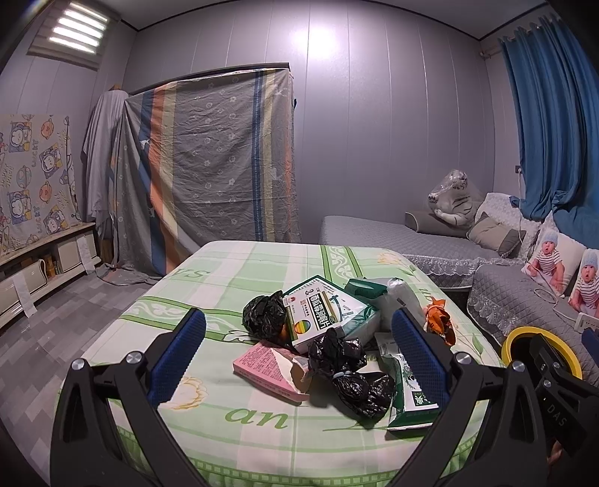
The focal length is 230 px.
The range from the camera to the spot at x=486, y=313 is 0.9 m.
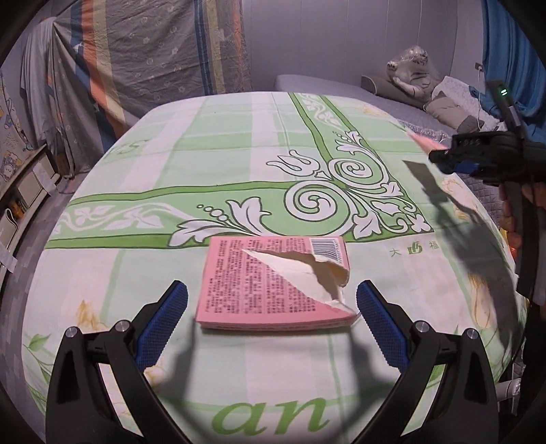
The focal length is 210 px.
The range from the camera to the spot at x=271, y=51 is 1.3 m.
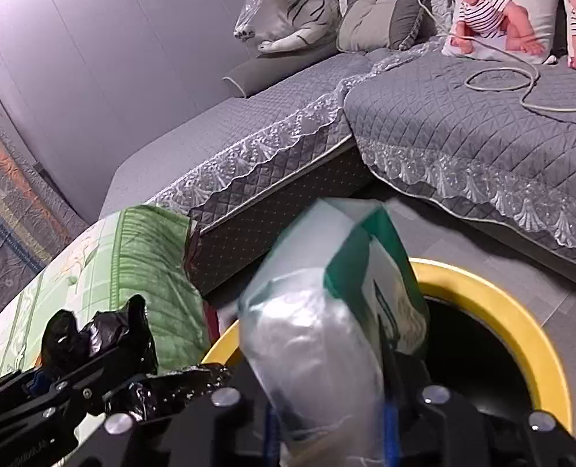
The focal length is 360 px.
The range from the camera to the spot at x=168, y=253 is 0.6 m.
